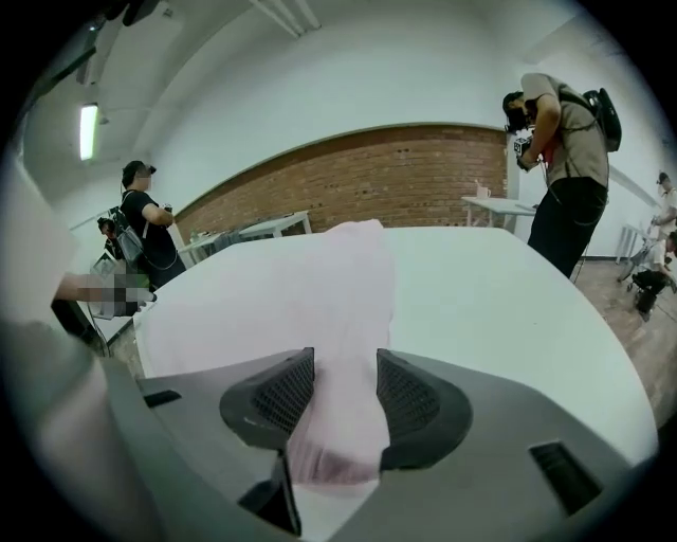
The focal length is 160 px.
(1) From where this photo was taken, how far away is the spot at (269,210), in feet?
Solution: Estimated at 6.0 feet.
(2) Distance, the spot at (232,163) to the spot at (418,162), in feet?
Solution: Around 6.9 feet, point to point.
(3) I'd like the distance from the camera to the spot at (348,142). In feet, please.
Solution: Estimated at 4.2 feet.
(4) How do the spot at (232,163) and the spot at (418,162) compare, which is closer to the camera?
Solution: It looks like the spot at (418,162) is nearer.
